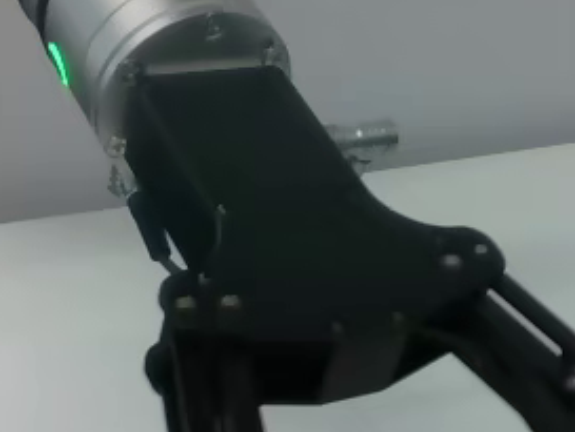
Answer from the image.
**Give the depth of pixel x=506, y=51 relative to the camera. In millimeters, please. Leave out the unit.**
750

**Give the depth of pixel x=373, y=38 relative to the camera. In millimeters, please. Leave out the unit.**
743

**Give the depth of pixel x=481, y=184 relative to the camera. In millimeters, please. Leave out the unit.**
701

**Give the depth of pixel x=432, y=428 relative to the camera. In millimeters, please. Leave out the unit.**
475

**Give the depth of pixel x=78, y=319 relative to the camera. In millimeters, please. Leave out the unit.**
600

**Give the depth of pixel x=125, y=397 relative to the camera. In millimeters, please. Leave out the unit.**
525

